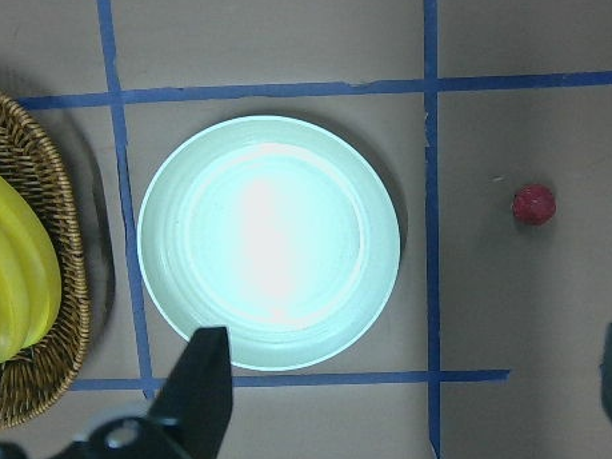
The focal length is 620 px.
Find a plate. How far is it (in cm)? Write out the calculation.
Pixel: (270, 240)
Edges: (152, 179), (386, 302)
Size in pixels = √((386 − 152)² + (302 − 179)²) = 264 px
Real size ≈ 19.8 cm
Distance = focal length × real size / size in pixels = 620 × 19.8 / 264 = 46.5 cm
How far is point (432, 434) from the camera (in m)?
0.525
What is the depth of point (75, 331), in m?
0.475
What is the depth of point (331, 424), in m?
0.524
